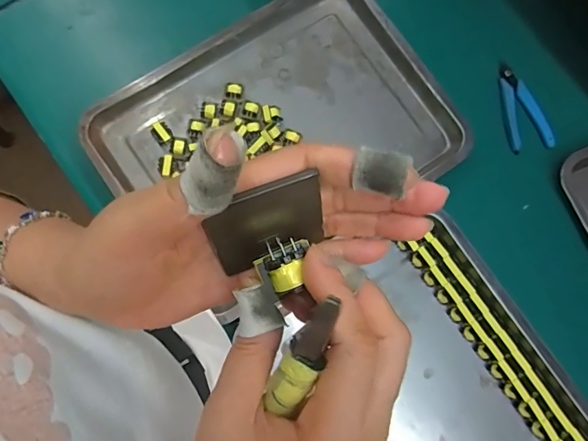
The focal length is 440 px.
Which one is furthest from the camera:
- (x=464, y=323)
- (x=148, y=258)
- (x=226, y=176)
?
(x=464, y=323)

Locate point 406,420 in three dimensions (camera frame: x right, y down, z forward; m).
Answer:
(0.124, 0.220, 0.484)

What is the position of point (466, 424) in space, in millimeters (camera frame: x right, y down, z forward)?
(192, 228, 490)

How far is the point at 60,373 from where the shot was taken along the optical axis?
20.5 centimetres

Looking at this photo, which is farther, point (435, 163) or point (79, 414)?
point (435, 163)

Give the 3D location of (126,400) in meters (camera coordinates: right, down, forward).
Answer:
(-0.091, 0.098, 0.240)

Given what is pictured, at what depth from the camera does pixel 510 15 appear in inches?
23.82

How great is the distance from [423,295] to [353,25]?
35.5 cm

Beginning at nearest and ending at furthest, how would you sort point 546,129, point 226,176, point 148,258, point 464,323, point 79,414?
1. point 226,176
2. point 148,258
3. point 79,414
4. point 464,323
5. point 546,129

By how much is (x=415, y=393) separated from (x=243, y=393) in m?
0.374

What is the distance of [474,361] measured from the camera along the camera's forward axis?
0.500 m

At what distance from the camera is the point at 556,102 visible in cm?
60.2

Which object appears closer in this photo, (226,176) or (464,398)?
(226,176)

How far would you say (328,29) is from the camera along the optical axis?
56.4 centimetres

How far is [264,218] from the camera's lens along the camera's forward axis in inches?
7.32

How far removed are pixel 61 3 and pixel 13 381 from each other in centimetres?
54.3

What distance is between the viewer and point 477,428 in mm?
491

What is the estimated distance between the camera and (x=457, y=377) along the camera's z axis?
0.498 metres

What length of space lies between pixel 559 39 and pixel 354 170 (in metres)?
0.591

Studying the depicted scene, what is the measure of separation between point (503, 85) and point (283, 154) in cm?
48.6

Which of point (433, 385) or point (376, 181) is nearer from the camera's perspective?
point (376, 181)

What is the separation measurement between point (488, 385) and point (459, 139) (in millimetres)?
287

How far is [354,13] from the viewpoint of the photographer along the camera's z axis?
573mm
